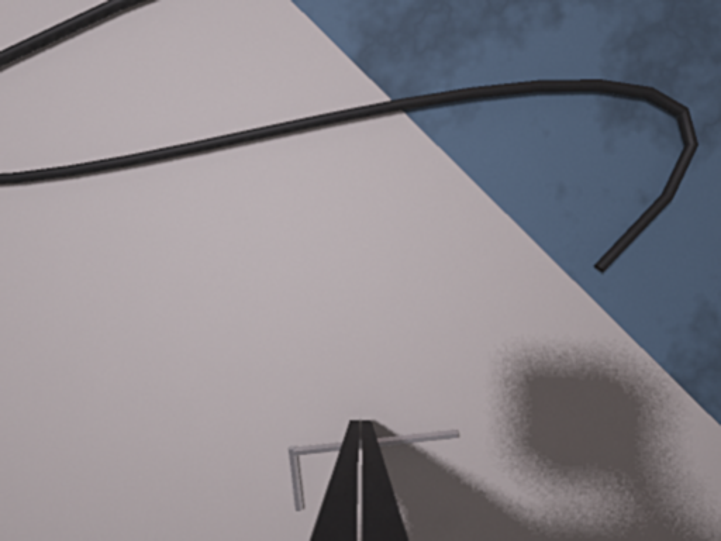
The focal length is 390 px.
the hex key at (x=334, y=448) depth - 0.13 m.
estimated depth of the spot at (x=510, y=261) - 0.13 m.
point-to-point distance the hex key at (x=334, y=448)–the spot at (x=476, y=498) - 0.05 m.
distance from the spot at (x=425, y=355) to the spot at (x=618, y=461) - 0.08 m.
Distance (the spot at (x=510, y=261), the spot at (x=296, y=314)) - 0.08 m.
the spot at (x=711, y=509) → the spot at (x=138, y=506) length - 0.20 m.
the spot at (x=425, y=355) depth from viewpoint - 0.13 m.
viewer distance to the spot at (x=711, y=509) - 0.13 m.
